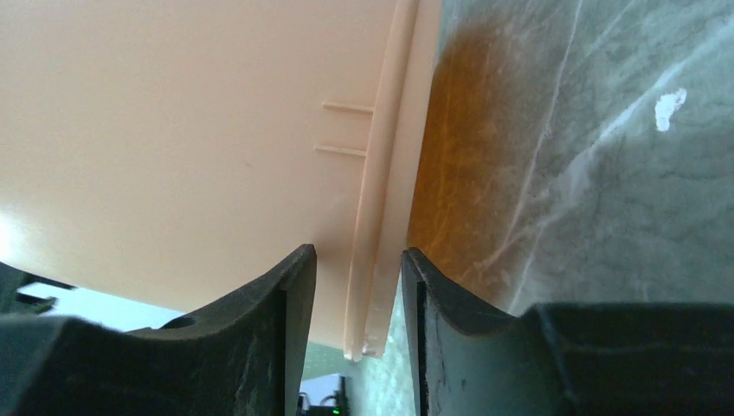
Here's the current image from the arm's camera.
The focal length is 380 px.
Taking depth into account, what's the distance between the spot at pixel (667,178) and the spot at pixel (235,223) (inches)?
6
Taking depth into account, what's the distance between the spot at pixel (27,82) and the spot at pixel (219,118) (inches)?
4
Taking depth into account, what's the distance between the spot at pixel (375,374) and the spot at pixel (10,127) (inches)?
16
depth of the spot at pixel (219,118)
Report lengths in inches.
6
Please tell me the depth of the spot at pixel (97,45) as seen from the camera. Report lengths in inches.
6
